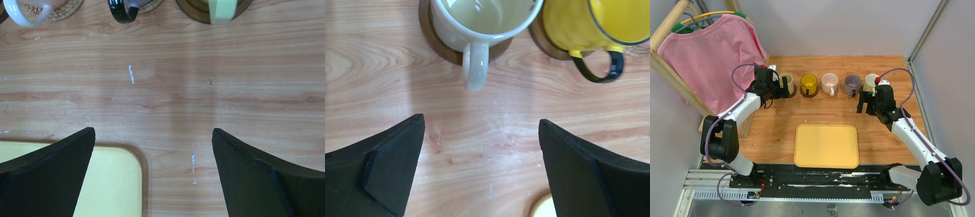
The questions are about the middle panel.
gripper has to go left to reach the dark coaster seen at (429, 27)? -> Yes.
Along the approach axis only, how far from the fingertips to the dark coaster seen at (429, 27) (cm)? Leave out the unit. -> 11
